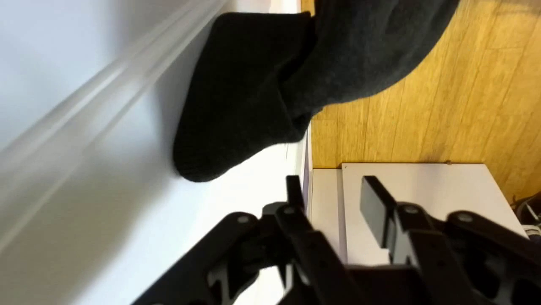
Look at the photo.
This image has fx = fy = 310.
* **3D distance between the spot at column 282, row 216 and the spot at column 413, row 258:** 4.8 centimetres
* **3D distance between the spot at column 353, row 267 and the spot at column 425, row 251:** 2.3 centimetres
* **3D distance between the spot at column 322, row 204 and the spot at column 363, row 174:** 25.7 centimetres
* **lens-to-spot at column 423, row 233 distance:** 9.9 centimetres
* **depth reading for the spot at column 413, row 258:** 8.8 centimetres
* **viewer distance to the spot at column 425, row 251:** 9.0 centimetres
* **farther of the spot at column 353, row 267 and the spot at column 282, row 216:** the spot at column 282, row 216
